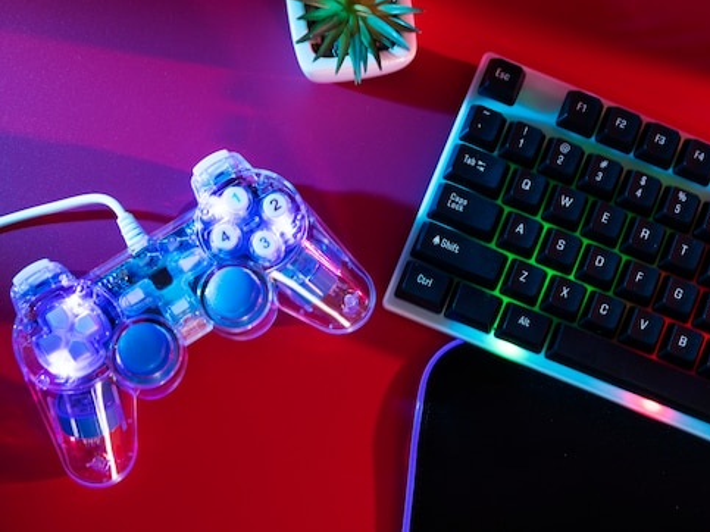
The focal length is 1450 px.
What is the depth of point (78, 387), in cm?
61.7
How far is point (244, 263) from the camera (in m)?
0.63
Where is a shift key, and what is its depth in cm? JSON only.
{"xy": [459, 254], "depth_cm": 65.1}
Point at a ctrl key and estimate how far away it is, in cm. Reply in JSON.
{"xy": [424, 285], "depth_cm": 65.0}
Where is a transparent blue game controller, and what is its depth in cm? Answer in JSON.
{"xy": [175, 309], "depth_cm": 63.9}
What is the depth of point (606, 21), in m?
0.70
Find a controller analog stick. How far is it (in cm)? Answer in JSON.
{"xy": [235, 297], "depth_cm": 62.3}
